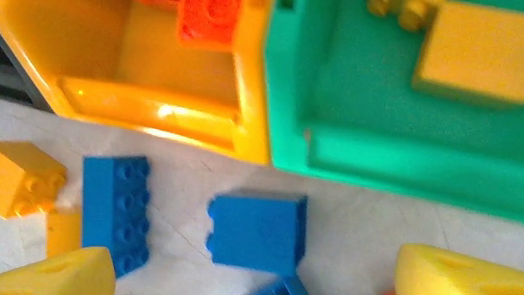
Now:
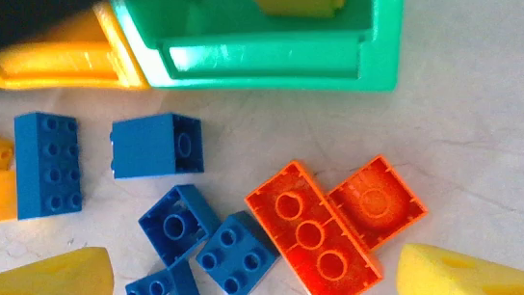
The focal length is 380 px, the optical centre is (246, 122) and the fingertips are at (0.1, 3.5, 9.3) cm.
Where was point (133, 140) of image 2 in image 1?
[244, 223]
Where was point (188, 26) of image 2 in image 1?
[317, 92]
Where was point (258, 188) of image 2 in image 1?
out of view
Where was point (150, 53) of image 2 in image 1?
[294, 140]
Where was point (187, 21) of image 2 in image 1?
[316, 86]
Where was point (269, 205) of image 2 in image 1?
out of view
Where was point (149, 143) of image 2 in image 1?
[264, 232]
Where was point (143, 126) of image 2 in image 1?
[256, 210]
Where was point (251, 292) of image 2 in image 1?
out of view
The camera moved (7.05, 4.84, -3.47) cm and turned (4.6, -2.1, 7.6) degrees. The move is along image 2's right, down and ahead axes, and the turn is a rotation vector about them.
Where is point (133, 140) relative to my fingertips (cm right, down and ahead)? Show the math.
In image 1: (244, 223)
Lens distortion: small
Corrected for the turn = (244, 223) rotated by (-4.6, 2.1, -7.6) degrees = (274, 255)
Parallax in x = 274 − 133 = 141 px
Pixels from centre = 274 − 246 = 28 px
Depth = (focal length × move right − pixels from centre × move ahead) / parallax = (380 × 7.05 − 28 × (-3.47)) / 141 = (2679 − (-97.16)) / 141 = 2776.16 / 141 = 19.7 cm
Right of the camera = (x − centre x) × depth / focal length = (133 − 246) × 19.7 / 380 = -5.9 cm
Down from the camera = (y − centre y) × depth / focal length = (140 − 122) × 19.7 / 380 = 0.9 cm
Offset = (right, down, depth) − fingertips = (-5.9, 0.9, 19.7) − (0.1, 3.5, 9.3) = (-6.0, -2.6, 10.4) cm
Between the fingers? no
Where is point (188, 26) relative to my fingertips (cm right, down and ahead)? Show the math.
In image 1: (317, 92)
Lens distortion: small
Corrected for the turn = (317, 92) rotated by (-4.6, 2.1, -7.6) degrees = (329, 112)
Parallax in x = 329 − 188 = 141 px
Pixels from centre = 329 − 246 = 83 px
Depth = (focal length × move right − pixels from centre × move ahead) / parallax = (380 × 7.05 − 83 × (-3.47)) / 141 = (2679 − (-288.01)) / 141 = 2967.01 / 141 = 21.0 cm
Right of the camera = (x − centre x) × depth / focal length = (188 − 246) × 21.0 / 380 = -3.2 cm
Down from the camera = (y − centre y) × depth / focal length = (26 − 122) × 21.0 / 380 = -5.3 cm
Offset = (right, down, depth) − fingertips = (-3.2, -5.3, 21.0) − (0.1, 3.5, 9.3) = (-3.3, -8.8, 11.7) cm
Between the fingers? no
